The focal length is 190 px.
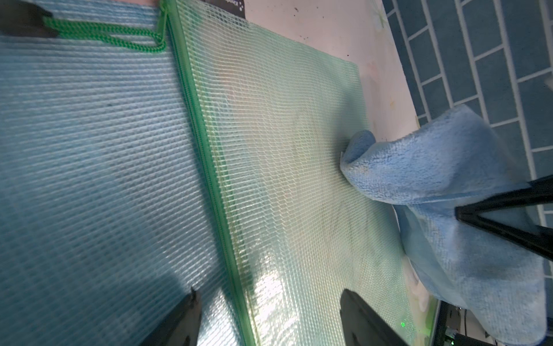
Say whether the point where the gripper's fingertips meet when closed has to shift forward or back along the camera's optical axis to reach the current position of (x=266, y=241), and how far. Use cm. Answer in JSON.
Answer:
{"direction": "forward", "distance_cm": 3.7}

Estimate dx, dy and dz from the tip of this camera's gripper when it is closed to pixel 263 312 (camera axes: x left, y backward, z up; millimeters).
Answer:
(5, -30, -27)

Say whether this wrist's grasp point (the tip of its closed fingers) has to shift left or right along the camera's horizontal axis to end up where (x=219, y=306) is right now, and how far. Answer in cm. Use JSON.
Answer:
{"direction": "left", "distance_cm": 2.9}

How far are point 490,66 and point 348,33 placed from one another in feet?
1.044

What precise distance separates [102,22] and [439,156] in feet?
0.802

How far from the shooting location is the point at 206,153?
0.374 ft

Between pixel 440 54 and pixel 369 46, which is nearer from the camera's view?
pixel 369 46

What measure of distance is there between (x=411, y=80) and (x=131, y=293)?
23.14 inches

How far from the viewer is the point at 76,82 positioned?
0.084 meters

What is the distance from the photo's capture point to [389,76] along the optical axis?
330 millimetres

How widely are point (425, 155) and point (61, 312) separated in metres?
0.242

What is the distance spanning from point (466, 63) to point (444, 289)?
15.83 inches

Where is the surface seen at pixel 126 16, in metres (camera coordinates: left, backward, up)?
(0.074, -0.099, 0.080)

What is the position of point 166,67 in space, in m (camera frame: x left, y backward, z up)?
(0.058, -0.107, 0.060)

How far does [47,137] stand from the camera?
3.02 inches

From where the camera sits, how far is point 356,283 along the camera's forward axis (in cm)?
19.4

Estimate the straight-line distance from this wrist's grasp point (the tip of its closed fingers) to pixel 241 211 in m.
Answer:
0.048

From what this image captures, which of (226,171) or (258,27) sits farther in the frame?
(258,27)

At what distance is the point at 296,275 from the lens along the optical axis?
14.6cm

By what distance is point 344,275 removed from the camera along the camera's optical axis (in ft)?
0.600

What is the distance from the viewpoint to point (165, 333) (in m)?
0.066

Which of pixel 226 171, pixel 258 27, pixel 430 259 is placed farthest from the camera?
pixel 430 259

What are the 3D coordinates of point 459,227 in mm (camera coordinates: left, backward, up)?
(-187, -191, -41)

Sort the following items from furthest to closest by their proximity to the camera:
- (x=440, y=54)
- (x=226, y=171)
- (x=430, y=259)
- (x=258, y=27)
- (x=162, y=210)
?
(x=440, y=54) → (x=430, y=259) → (x=258, y=27) → (x=226, y=171) → (x=162, y=210)

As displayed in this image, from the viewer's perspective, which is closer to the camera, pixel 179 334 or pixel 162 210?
pixel 179 334

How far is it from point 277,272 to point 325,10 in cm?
26.6

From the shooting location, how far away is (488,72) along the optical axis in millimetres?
360
